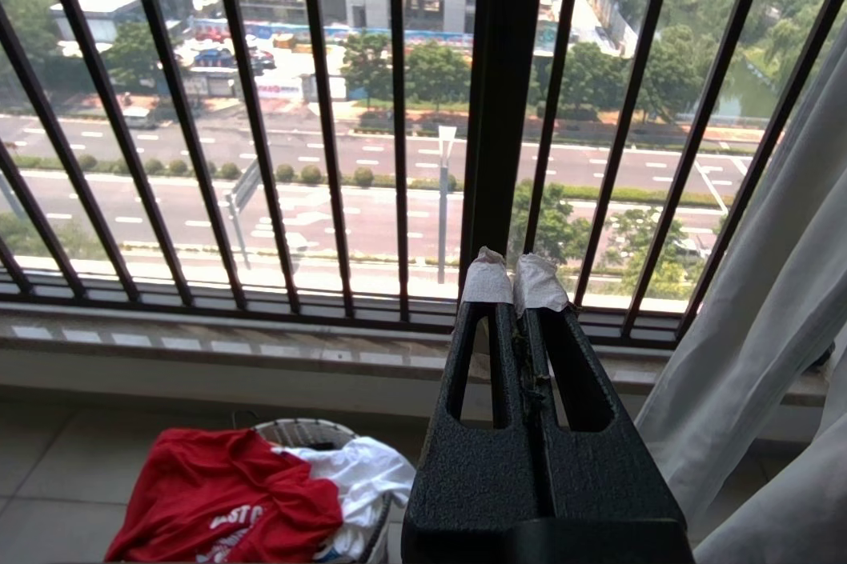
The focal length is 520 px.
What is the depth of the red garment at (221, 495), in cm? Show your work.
Actual size ≈ 33.2 cm
Opposite edges: (132, 495), (337, 495)
Size in pixels = 337 - 132 = 205 px
Depth = focal length · actual size / size in pixels = 520 · 33.2 / 205 = 84.2 cm
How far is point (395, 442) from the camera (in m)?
1.347
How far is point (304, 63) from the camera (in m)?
0.873
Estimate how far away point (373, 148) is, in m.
0.982
